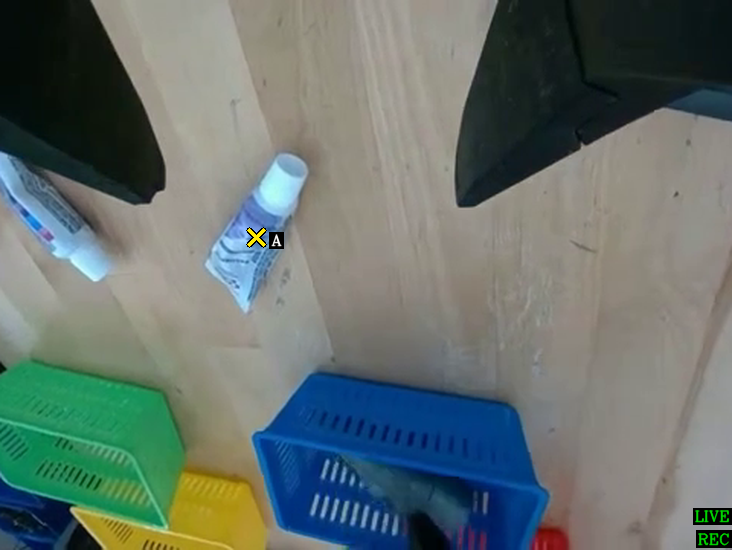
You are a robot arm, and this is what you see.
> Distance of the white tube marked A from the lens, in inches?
9.0 in
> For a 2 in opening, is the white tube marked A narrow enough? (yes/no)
yes
